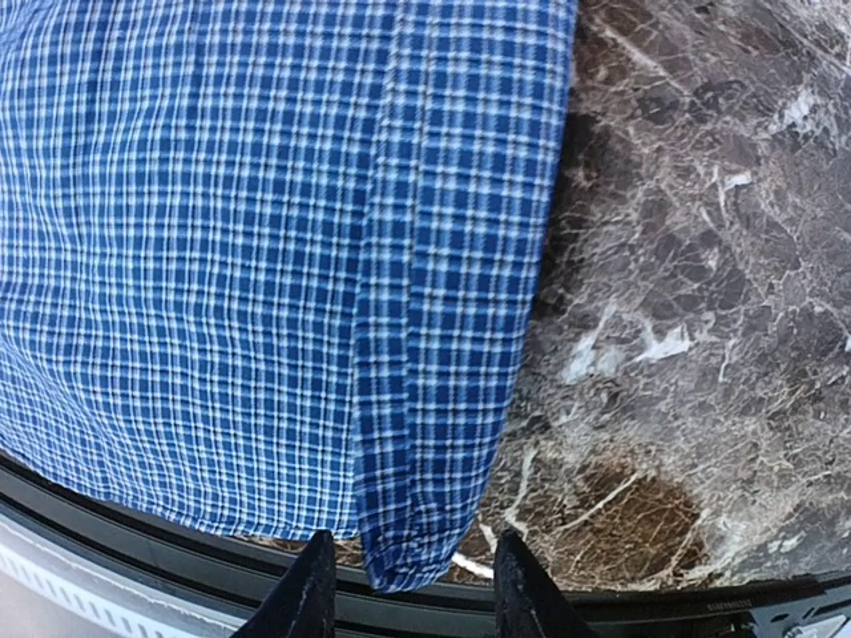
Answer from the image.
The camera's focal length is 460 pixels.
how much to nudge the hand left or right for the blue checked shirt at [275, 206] Left by 3.6 centimetres
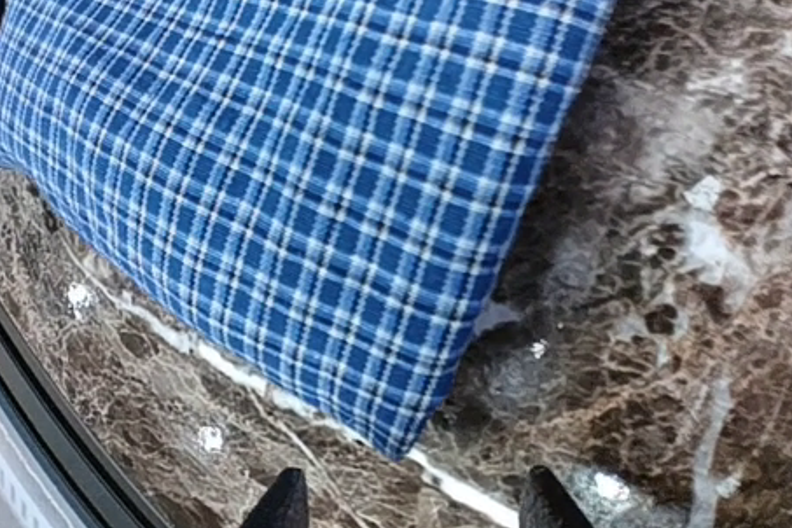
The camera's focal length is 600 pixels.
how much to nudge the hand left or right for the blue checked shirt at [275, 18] Left by 2.7 centimetres
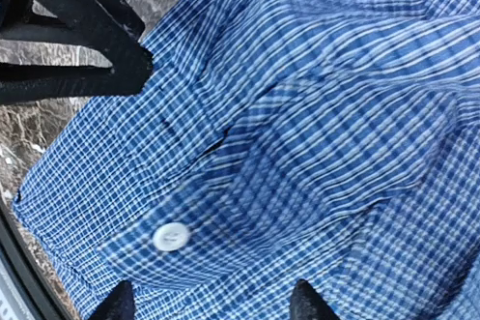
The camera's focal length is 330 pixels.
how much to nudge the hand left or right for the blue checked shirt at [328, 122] Right by 4.5 centimetres
